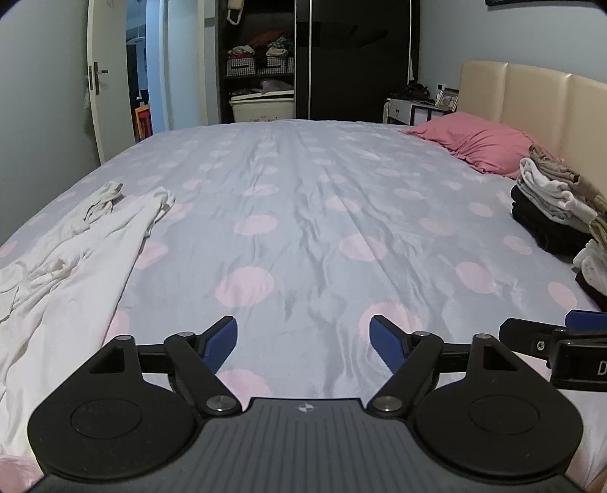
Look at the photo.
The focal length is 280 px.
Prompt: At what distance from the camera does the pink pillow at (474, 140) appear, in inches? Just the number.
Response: 35.9

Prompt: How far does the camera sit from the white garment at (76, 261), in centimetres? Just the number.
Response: 32.0

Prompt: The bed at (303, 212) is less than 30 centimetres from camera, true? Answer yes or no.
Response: No.

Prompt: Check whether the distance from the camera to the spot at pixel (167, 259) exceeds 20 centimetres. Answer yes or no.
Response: Yes.

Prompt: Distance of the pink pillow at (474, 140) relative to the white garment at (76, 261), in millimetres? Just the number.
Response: 1258

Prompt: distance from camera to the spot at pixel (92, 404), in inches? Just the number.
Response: 1.9

